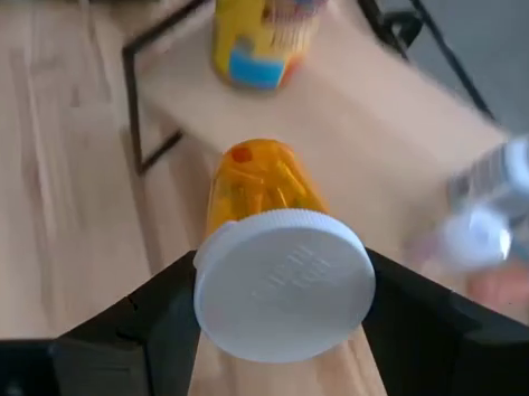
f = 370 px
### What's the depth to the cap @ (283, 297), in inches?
3.4

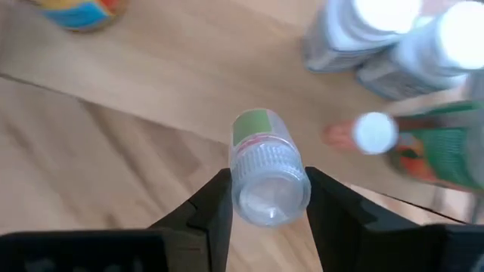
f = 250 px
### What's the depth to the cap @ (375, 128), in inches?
6.1

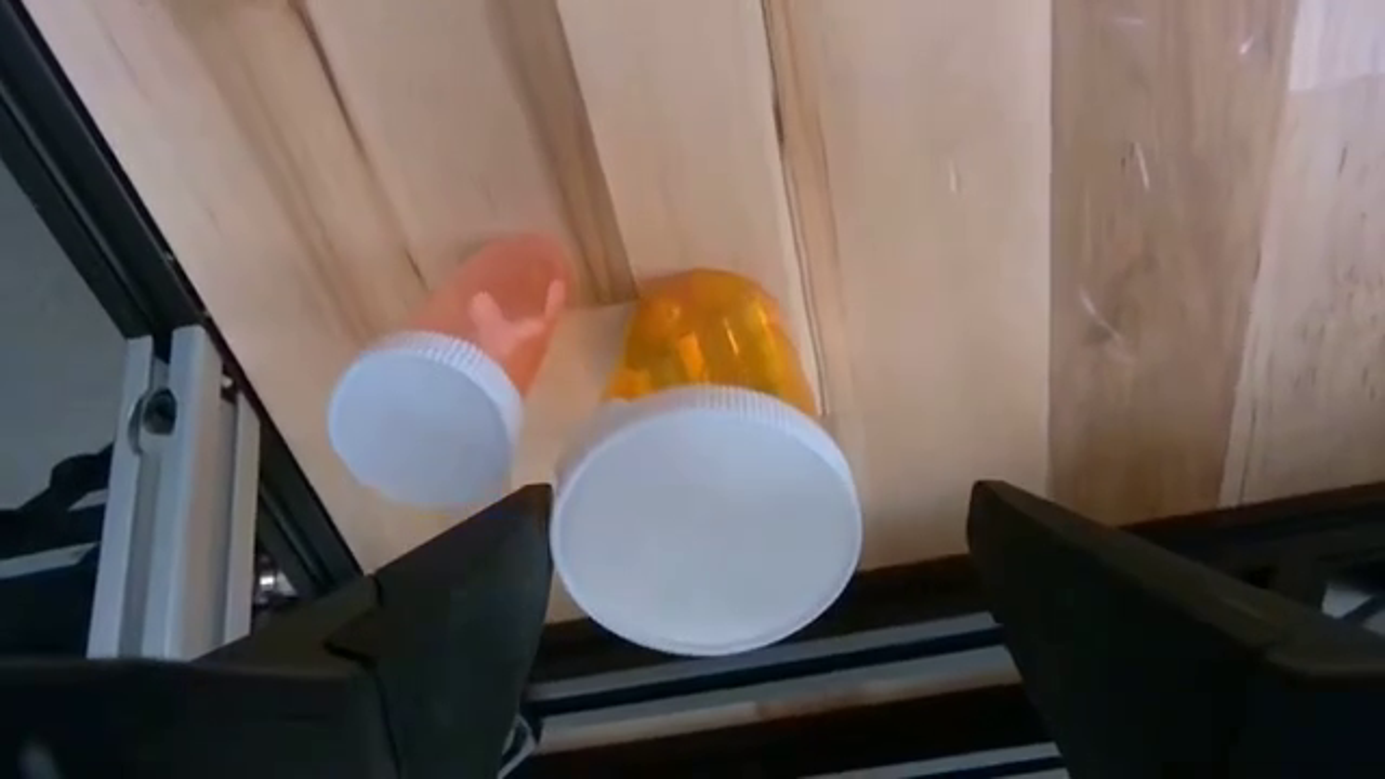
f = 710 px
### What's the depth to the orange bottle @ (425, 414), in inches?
3.8

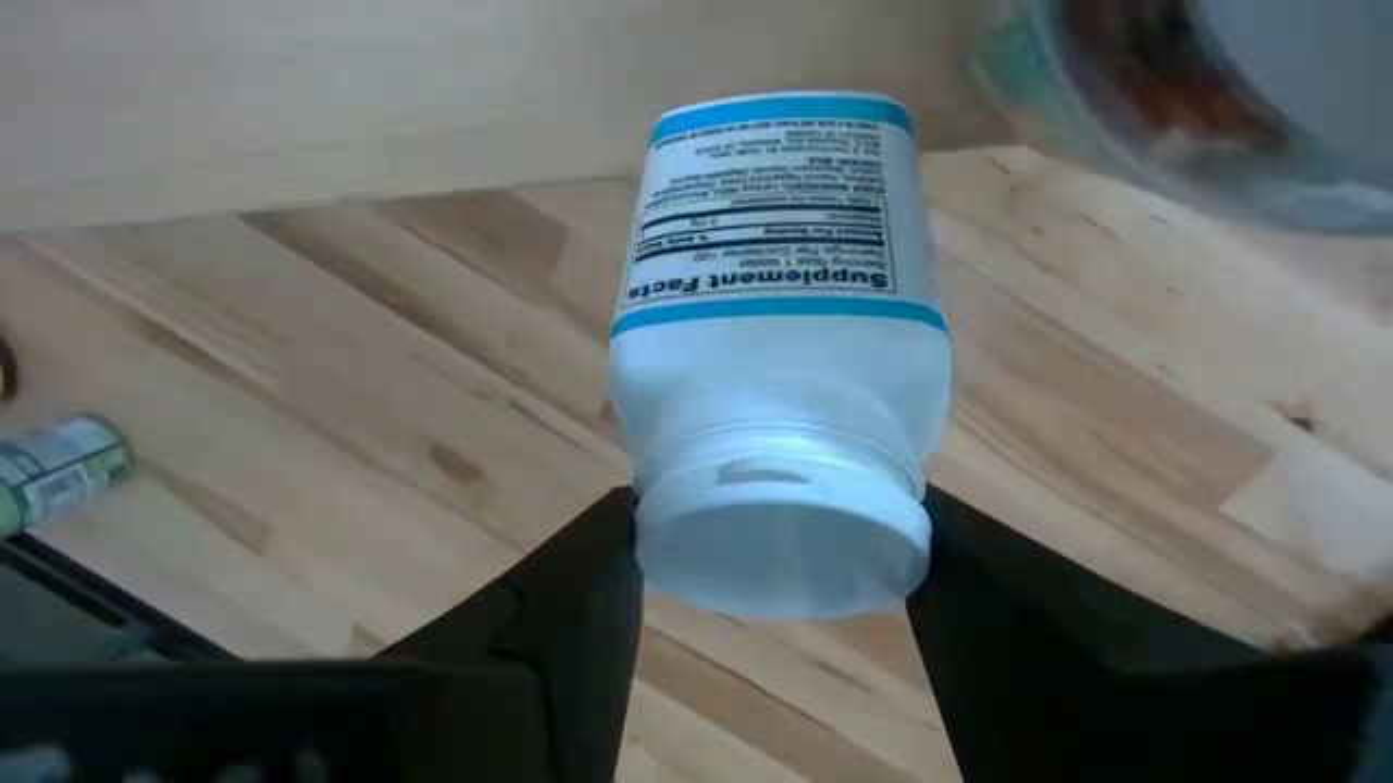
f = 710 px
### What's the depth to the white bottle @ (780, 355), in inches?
3.4

